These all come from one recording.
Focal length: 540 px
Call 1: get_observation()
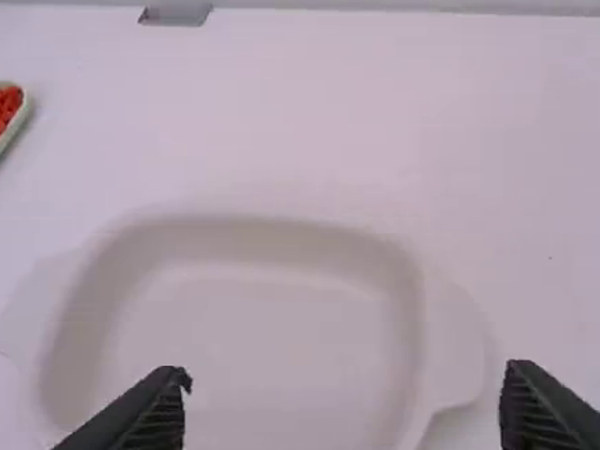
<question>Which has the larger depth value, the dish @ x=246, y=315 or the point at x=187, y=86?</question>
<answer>The point at x=187, y=86.</answer>
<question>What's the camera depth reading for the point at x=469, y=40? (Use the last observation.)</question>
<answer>Approximately 45.2 centimetres.</answer>
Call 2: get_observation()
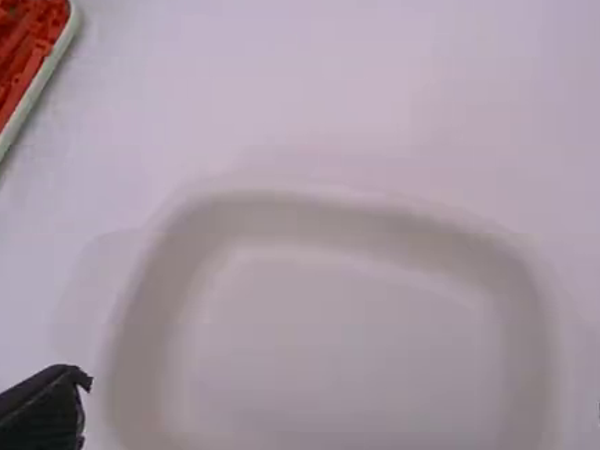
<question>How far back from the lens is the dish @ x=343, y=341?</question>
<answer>Approximately 26.3 centimetres.</answer>
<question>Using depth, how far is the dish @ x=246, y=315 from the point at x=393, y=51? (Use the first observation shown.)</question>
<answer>Approximately 26.6 centimetres.</answer>
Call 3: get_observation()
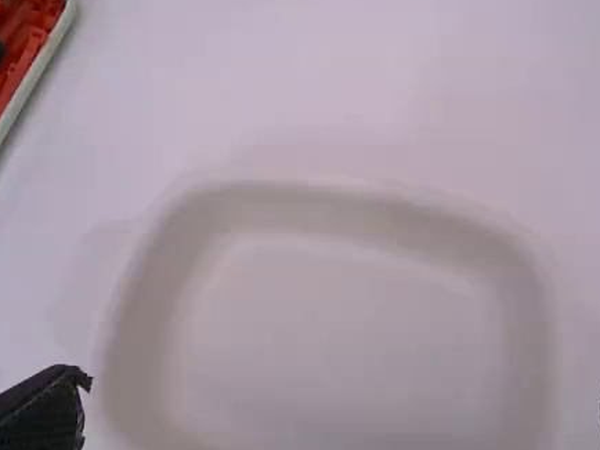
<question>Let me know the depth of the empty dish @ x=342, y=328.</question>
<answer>Approximately 26.2 centimetres.</answer>
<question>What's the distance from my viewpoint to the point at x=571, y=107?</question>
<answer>Approximately 29.8 centimetres.</answer>
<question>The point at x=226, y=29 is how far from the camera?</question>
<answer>Approximately 35.3 centimetres.</answer>
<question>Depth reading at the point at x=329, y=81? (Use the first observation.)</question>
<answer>Approximately 43.6 centimetres.</answer>
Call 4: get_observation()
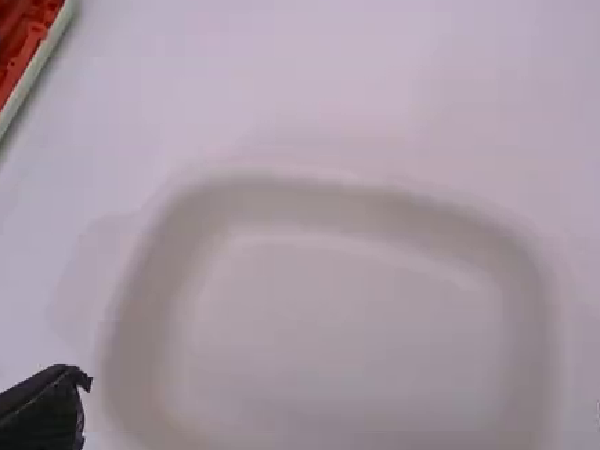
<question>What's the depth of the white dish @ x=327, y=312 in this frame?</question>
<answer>Approximately 26.6 centimetres.</answer>
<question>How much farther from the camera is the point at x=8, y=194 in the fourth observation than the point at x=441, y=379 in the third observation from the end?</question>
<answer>7.1 centimetres.</answer>
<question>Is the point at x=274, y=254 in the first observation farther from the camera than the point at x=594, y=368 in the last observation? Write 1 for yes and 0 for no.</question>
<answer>1</answer>
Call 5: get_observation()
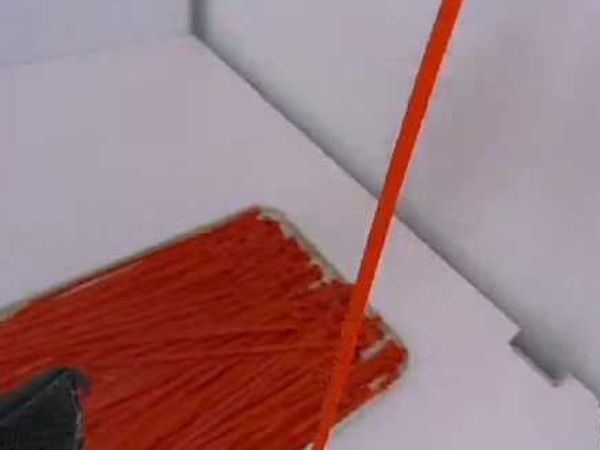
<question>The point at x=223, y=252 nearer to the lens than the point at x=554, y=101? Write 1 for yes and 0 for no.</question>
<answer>0</answer>
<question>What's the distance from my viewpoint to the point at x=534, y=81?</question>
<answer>Approximately 50.3 centimetres.</answer>
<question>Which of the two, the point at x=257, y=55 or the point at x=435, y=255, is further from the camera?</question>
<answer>The point at x=257, y=55.</answer>
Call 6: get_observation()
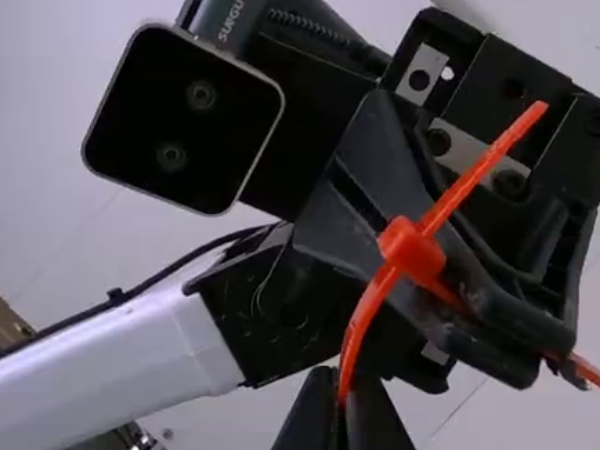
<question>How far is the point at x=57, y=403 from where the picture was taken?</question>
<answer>Approximately 28.0 centimetres.</answer>
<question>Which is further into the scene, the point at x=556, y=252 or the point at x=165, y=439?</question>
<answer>The point at x=165, y=439.</answer>
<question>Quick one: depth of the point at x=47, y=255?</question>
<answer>Approximately 84.2 centimetres.</answer>
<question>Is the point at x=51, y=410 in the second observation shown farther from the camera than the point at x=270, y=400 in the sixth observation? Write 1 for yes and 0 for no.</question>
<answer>0</answer>
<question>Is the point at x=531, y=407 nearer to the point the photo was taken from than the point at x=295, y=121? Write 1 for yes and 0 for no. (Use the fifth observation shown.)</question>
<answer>1</answer>
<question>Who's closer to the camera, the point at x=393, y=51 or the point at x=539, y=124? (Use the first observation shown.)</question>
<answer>The point at x=539, y=124.</answer>
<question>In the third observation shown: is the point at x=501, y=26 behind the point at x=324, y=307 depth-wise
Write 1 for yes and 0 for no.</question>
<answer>1</answer>
